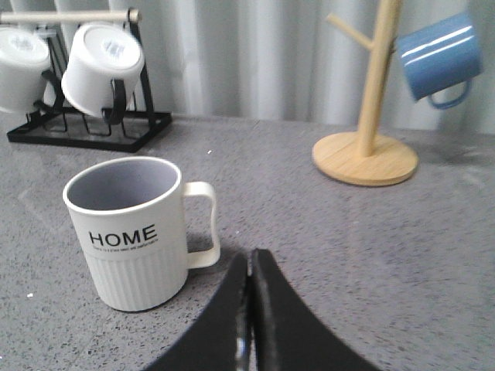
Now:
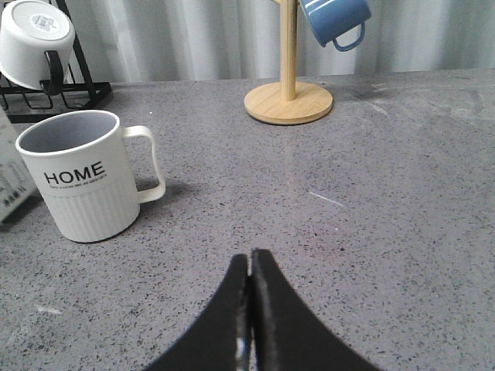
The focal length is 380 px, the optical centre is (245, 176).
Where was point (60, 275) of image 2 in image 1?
[89, 352]
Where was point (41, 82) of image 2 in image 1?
[103, 110]
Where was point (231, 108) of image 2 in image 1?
[297, 156]
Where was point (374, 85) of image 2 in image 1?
[465, 147]
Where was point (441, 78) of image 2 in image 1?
out of view
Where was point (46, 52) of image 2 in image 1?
[113, 80]
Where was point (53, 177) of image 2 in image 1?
[99, 238]
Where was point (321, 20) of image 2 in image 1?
[419, 72]
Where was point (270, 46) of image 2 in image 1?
[344, 91]
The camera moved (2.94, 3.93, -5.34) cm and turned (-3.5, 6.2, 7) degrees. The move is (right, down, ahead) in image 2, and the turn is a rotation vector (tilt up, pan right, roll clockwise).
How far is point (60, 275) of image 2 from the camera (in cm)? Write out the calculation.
Same point in image 1: (89, 352)
Lens distortion: small
With the camera's turn undone = (89, 352) rotated by (3.5, -6.2, -7) degrees = (66, 353)
Disparity in y = 353 - 275 = 78 px
Pixels from centre = 353 - 176 = 177 px
Depth = (focal length * move down - pixels from centre * move ahead) / disparity = (380 * 3.93 - 177 * (-5.34)) / 78 = (1493.4 - (-945.18)) / 78 = 2438.58 / 78 = 31.3 cm
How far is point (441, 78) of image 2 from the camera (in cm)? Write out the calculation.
Same point in image 1: out of view, so can't triangulate
Depth by eye ≈ 60.8 cm
